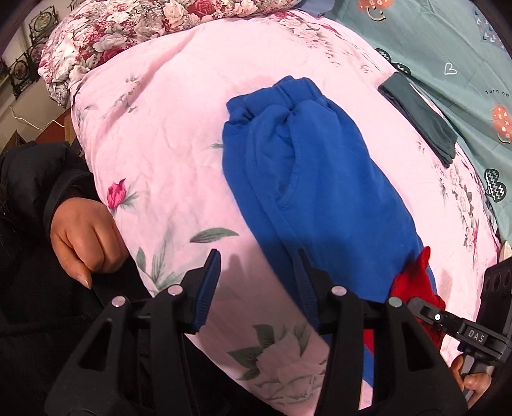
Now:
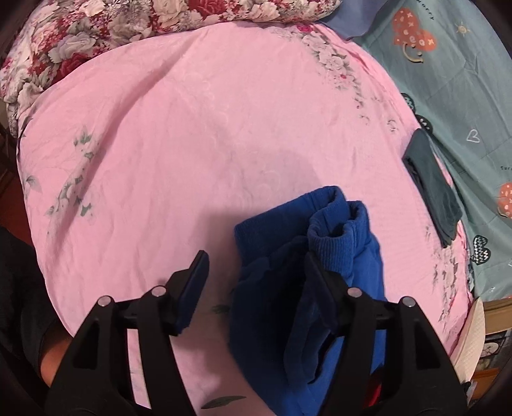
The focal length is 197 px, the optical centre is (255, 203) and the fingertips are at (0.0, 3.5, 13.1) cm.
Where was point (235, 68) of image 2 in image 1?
[227, 43]
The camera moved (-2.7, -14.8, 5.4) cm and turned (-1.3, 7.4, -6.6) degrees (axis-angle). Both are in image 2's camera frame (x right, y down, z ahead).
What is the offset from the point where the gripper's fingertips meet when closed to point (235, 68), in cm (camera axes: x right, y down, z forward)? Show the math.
Match in image 1: (227, 43)
Lens distortion: too large to triangulate
Depth: about 22.7 cm
Right of the camera: about -2.8 cm
Down from the camera: about -18.9 cm
Offset = (right, down, depth) - fingertips = (-2.8, -18.9, 22.7) - (0.0, 3.5, 13.1) = (-2.8, -22.4, 9.6) cm
Would closing now pinch that exact spot? no
